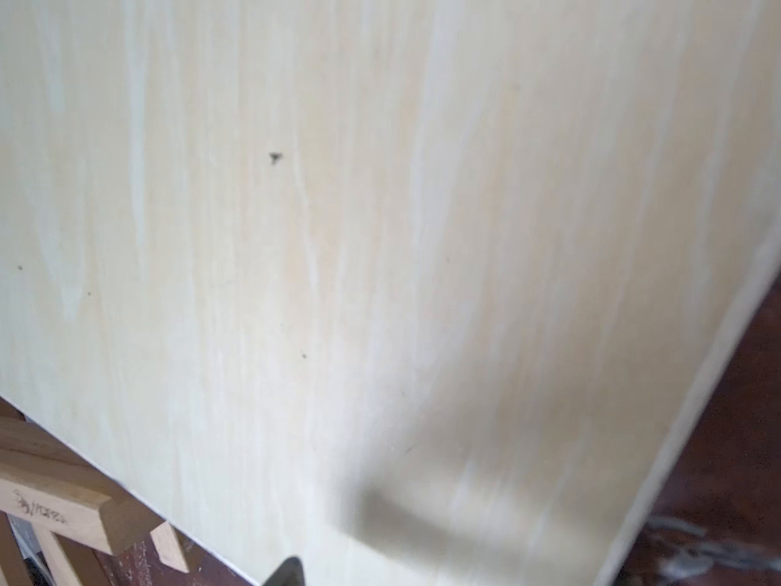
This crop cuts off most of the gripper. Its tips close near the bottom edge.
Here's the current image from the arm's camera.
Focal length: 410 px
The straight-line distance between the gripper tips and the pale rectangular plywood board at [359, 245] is 0.072 meters.
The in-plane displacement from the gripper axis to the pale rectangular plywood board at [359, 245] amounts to 0.018 meters left and 0.067 meters up.
